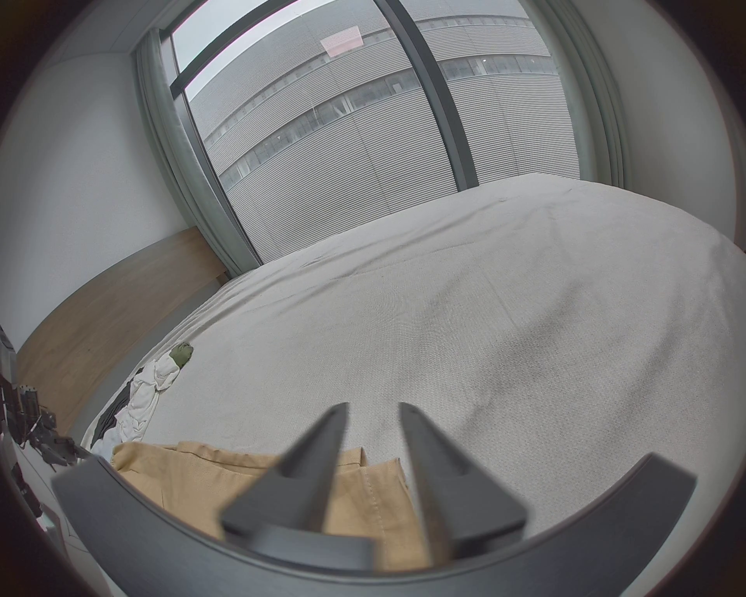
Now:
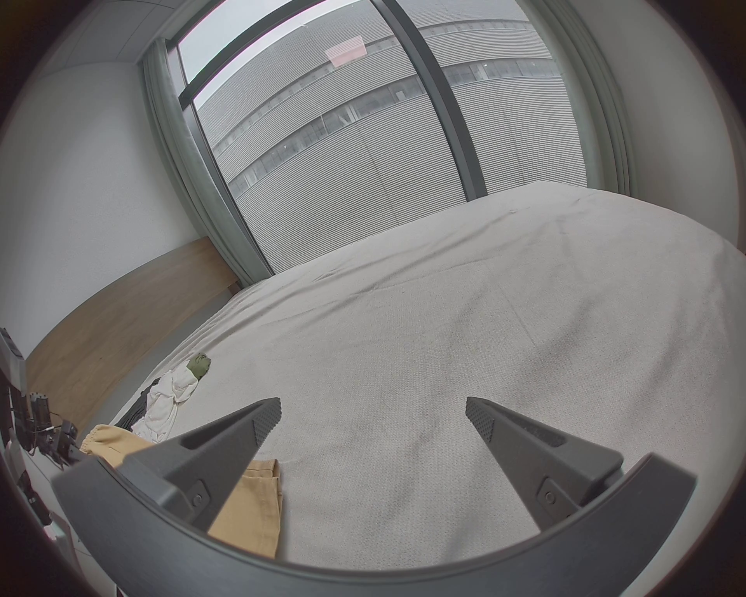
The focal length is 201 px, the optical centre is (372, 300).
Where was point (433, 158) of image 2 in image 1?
[425, 148]
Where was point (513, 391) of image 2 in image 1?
[489, 376]
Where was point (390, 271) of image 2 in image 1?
[372, 257]
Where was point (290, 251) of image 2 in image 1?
[280, 242]
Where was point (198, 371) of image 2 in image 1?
[180, 359]
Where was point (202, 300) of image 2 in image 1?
[189, 290]
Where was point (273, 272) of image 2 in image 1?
[261, 262]
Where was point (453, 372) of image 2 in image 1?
[425, 354]
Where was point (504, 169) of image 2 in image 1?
[498, 163]
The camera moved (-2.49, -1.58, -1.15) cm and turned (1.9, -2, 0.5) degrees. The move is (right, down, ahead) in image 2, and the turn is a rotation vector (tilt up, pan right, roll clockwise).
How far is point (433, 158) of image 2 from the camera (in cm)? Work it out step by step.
Match in image 1: (425, 148)
Lens distortion: too large to triangulate
Depth ≈ 89.6 cm
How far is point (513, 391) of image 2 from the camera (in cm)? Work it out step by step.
Match in image 1: (489, 376)
Lens distortion: too large to triangulate
Depth ≈ 13.3 cm
